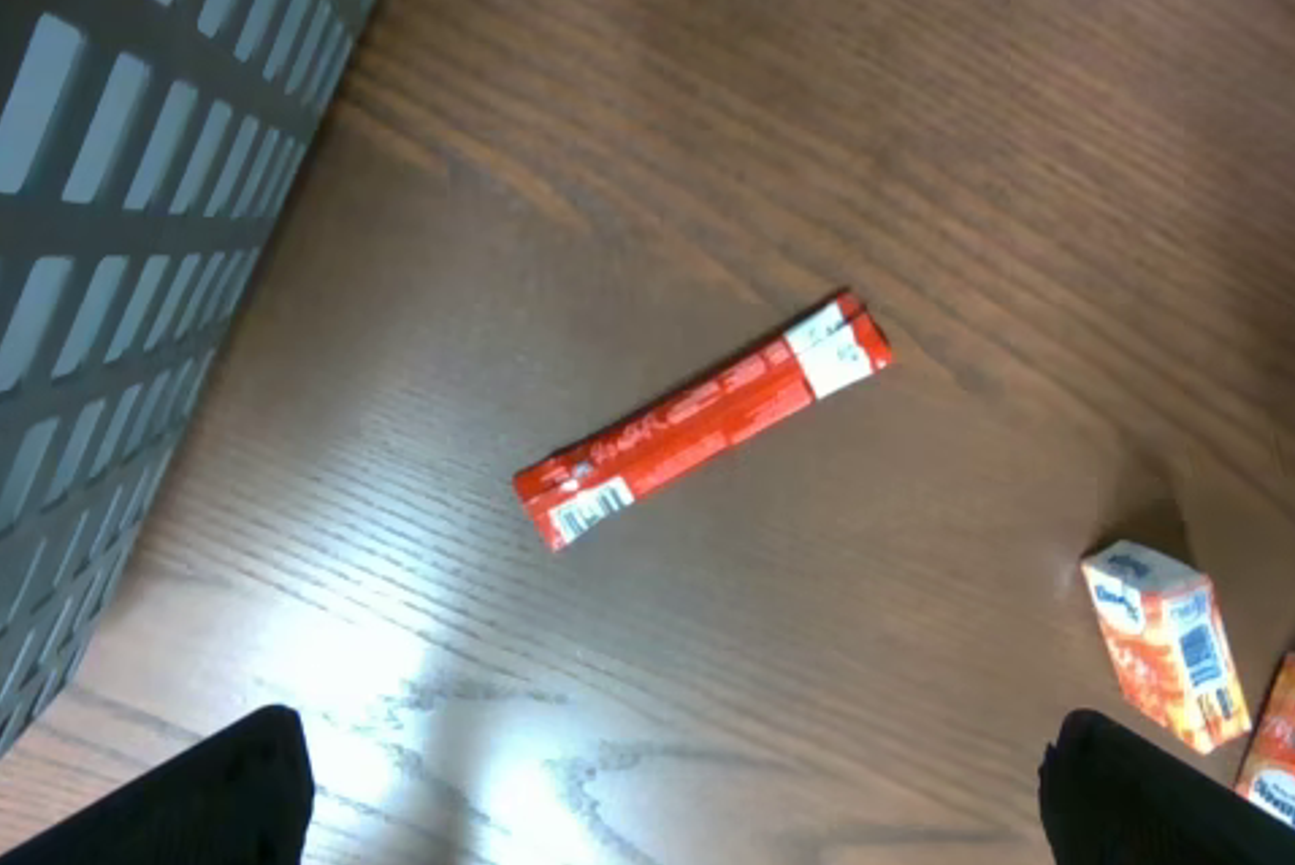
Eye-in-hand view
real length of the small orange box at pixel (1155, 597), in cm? About 8.7 centimetres.
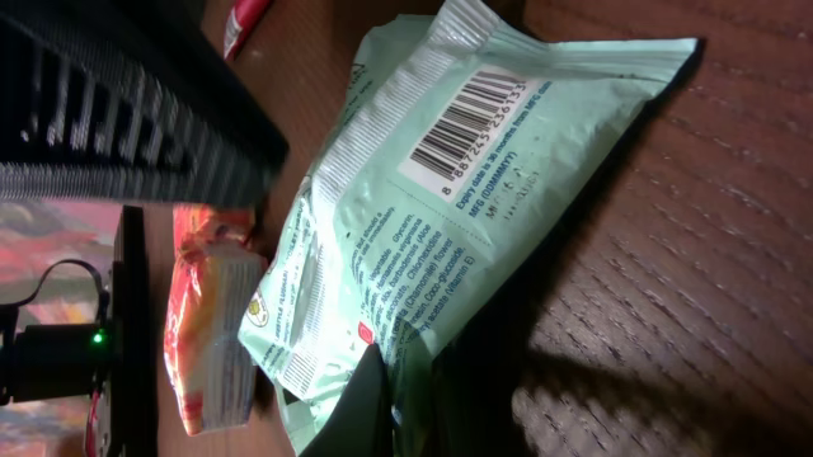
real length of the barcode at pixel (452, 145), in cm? About 2.7 centimetres.
